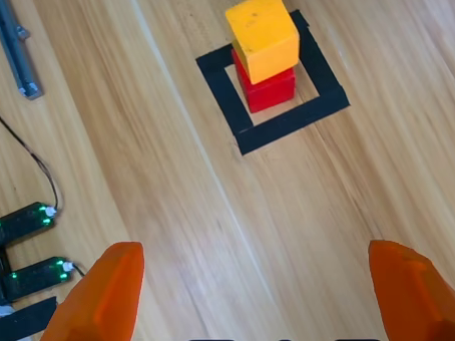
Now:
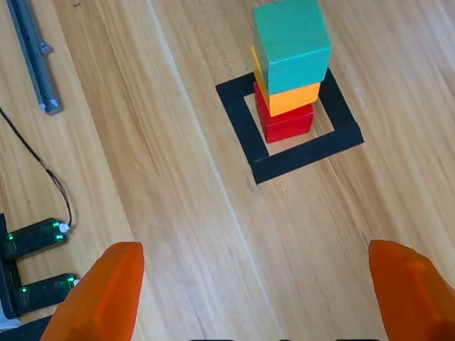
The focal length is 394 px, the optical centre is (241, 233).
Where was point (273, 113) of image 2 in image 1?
[254, 81]
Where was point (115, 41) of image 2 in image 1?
[92, 21]
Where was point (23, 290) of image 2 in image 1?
[13, 276]
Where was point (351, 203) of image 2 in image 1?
[340, 168]
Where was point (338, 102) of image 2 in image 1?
[321, 67]
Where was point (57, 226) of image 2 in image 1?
[44, 210]
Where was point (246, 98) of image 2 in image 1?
[226, 69]
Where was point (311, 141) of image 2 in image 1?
[295, 108]
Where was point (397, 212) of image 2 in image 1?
[387, 174]
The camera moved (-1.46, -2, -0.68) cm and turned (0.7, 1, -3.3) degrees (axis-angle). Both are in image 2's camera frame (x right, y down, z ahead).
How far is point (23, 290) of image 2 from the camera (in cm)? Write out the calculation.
Match in image 1: (13, 276)
Lens distortion: small
Without the rotation = (13, 276) rotated by (-0.7, -1, 3.3) degrees = (1, 268)
Parallax in x = 1 - 23 = -22 px
Pixels from centre = 1 - 241 = -240 px
Depth = (focal length × move right - pixels from centre × move ahead) / parallax = (394 × (-1.46) - (-240) × (-0.68)) / (-22) = (-575.24 - 163.2) / (-22) = -738.44 / (-22) = 33.6 cm
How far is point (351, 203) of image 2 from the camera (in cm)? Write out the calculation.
Match in image 1: (340, 168)
Lens distortion: small
Without the rotation = (340, 168) rotated by (-0.7, -1, 3.3) degrees = (336, 179)
Parallax in y = 179 - 203 = -24 px
Pixels from centre = 179 - 233 = -54 px
Depth = (focal length × move down - pixels from centre × move ahead) / parallax = (394 × (-2) - (-54) × (-0.68)) / (-24) = (-788 - 36.72) / (-24) = -824.72 / (-24) = 34.4 cm
